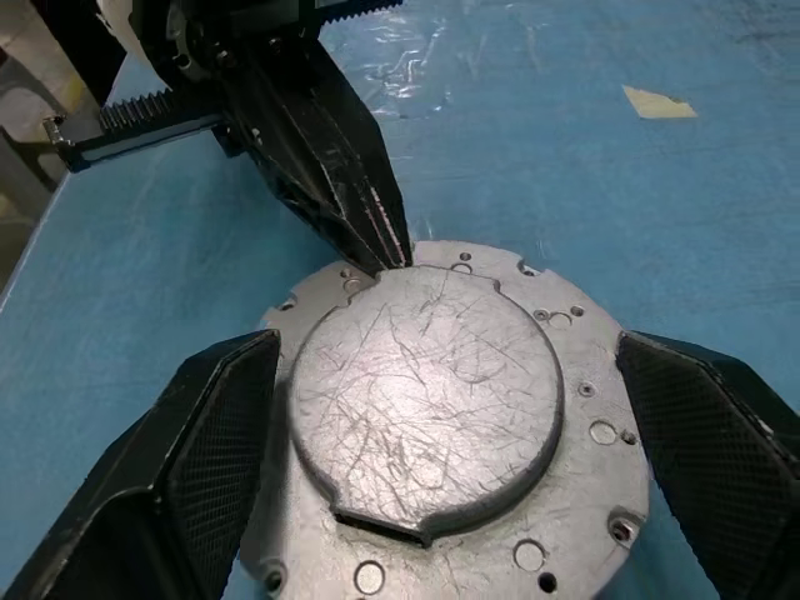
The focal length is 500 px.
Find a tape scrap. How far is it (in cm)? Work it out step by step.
Position in the image: (659, 103)
Edge pixels: (628, 99), (693, 117)
Size in pixels = √((693 - 628)² + (117 - 99)²) = 67 px
True size ≈ 3.0 cm
Distance from the camera = focal length · true size / size in pixels = 500 · 3.0 / 67 = 22.4 cm
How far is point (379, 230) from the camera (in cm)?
11.8
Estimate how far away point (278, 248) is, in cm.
19.5
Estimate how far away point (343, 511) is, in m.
0.08
